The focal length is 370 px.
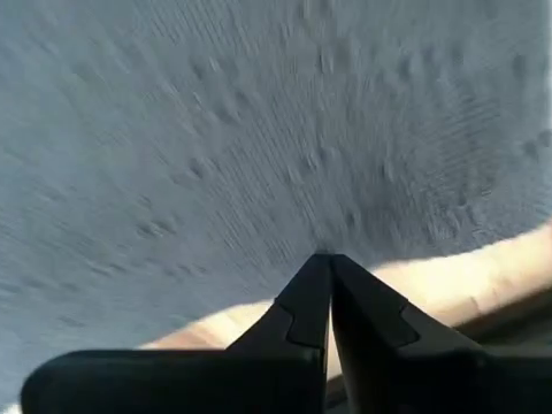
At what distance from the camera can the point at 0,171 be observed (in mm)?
105

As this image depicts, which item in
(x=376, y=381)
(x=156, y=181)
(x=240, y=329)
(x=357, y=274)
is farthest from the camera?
(x=240, y=329)

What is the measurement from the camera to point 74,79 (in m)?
0.093

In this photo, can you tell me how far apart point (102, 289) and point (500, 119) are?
0.138 metres

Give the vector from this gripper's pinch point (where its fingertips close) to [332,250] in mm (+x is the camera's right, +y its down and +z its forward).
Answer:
(3, -4, 21)

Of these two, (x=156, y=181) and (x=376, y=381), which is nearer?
(x=376, y=381)

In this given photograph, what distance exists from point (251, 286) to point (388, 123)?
73 mm

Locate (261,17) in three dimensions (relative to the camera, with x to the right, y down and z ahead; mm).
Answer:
(-3, -45, 89)

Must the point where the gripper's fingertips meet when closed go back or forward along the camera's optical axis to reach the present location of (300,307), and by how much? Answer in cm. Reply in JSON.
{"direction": "back", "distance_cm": 3.8}

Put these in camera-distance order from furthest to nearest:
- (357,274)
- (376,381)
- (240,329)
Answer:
(240,329) > (357,274) > (376,381)

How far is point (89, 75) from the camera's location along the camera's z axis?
3.65 inches

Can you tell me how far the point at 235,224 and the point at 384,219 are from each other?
0.050 meters

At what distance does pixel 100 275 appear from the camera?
12.7 centimetres

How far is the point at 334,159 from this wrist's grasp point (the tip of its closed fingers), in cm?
3.3

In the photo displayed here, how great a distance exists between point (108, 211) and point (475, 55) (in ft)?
0.366

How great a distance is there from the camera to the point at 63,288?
0.129 metres

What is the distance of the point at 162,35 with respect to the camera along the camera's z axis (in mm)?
89

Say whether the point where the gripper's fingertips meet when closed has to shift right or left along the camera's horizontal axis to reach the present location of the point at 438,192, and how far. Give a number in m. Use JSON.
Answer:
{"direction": "right", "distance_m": 0.037}

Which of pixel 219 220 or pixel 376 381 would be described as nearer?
pixel 376 381

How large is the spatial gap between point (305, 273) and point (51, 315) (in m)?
0.099

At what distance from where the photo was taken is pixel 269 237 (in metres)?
0.124

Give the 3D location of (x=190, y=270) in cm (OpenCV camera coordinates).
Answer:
(-2.9, 2.2, 12.9)

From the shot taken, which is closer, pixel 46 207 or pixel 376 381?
pixel 376 381

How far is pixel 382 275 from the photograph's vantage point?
0.140 meters

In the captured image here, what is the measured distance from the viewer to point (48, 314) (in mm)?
133

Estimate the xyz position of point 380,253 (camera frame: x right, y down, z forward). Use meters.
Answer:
(0.037, 0.017, 0.133)

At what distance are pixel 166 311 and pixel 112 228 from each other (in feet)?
0.129
